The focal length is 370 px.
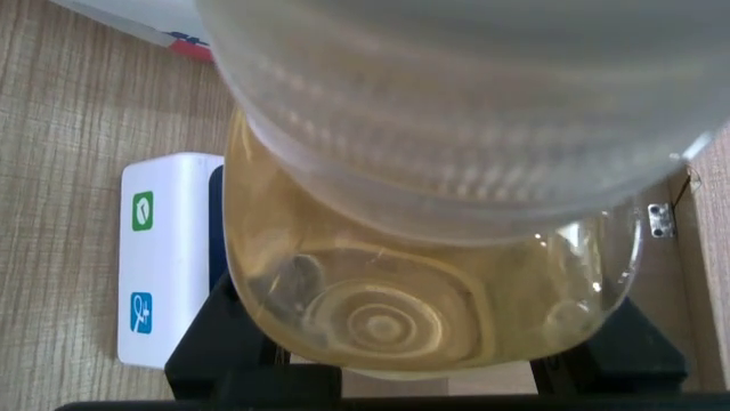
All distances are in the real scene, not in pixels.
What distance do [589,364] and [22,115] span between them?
0.728ft

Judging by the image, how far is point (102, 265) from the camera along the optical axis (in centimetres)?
17.8

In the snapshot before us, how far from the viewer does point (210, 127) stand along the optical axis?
23.9cm

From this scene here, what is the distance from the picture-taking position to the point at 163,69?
21.6 cm

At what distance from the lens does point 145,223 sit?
0.564 feet

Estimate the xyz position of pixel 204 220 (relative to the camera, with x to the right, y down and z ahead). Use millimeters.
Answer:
(-71, 8, 165)

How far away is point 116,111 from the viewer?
0.193 metres

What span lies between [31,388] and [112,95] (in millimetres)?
139

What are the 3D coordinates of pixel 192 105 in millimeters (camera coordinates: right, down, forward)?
(-107, -60, 230)

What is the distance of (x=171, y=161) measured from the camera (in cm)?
16.9

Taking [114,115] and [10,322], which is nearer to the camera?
[10,322]

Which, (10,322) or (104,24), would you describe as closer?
(10,322)

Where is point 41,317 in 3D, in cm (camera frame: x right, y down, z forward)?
(-13.8, 4.9, 15.7)

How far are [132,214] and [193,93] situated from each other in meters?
0.092

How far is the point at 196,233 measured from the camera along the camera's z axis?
0.163 metres

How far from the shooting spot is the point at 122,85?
19.7 cm

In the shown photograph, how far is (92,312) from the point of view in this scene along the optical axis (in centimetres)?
17.2

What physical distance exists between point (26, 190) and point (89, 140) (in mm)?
35

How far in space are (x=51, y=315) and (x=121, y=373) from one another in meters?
0.043
